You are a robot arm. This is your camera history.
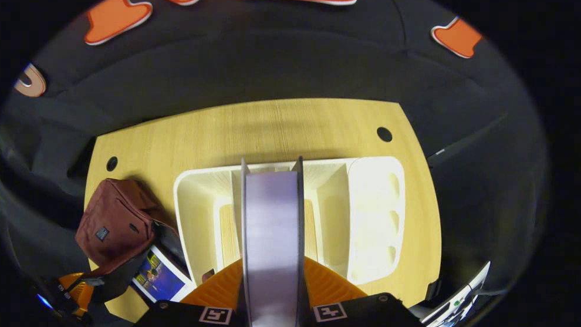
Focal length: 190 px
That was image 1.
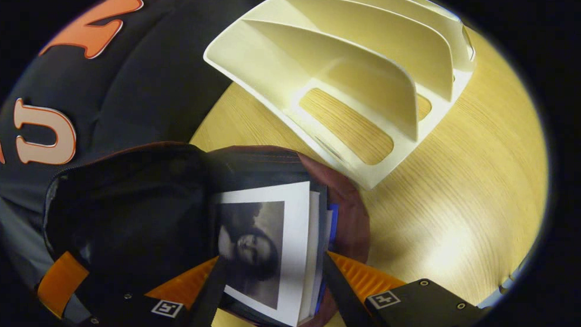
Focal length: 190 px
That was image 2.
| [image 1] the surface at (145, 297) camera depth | 24 centimetres |
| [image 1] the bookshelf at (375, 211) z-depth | 28 centimetres |
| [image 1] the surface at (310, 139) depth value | 49 centimetres |
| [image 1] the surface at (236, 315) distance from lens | 5 centimetres |
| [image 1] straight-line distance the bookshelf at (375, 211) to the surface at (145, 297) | 57 centimetres |
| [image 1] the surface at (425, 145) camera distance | 70 centimetres |
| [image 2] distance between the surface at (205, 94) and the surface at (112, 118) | 27 centimetres |
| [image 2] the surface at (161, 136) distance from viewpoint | 41 centimetres |
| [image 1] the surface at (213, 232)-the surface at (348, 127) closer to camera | The surface at (213, 232) |
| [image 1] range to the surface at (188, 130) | 47 centimetres |
